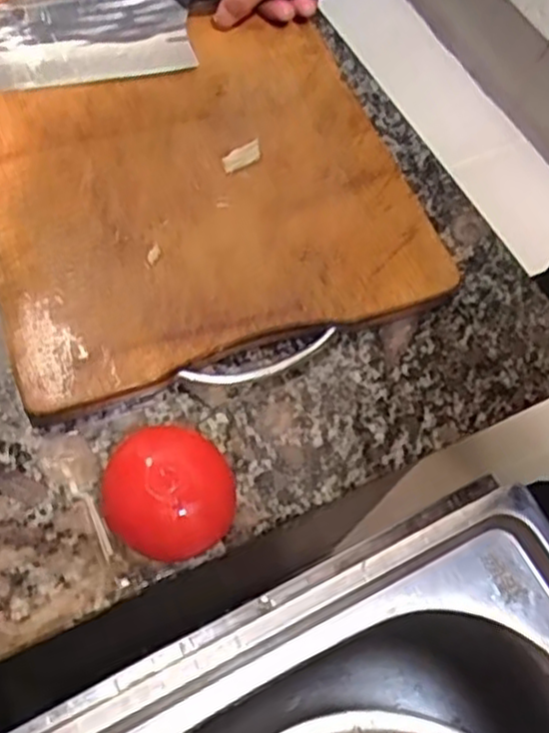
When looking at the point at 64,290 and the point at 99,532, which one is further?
the point at 64,290

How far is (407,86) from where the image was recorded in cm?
190.5

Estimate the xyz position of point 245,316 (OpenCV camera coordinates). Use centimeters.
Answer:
(-1.9, -3.2, 45.4)

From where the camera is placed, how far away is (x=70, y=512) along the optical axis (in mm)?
413

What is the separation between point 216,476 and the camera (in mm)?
389

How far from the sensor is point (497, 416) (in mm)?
469

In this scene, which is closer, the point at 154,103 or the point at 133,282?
the point at 133,282

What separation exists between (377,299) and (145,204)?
0.558ft

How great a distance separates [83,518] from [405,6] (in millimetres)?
1817

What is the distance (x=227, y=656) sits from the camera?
40.2 centimetres

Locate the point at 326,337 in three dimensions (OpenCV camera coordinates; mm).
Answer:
(33, -19, 466)

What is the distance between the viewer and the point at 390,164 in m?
0.52

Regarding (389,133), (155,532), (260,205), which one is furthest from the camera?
(389,133)

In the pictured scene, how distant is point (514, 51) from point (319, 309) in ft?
4.16

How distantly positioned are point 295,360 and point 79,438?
0.14 metres

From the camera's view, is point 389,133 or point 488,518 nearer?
point 488,518

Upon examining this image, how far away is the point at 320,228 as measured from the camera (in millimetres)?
488

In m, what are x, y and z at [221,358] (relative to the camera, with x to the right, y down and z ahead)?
(-0.034, -0.006, 0.456)

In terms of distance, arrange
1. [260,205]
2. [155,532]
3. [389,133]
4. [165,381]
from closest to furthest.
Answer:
[155,532] < [165,381] < [260,205] < [389,133]

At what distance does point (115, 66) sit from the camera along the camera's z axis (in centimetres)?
52.9

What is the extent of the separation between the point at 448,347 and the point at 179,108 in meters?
0.26

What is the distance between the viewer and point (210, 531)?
15.04 inches

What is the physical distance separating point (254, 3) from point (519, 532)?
427mm
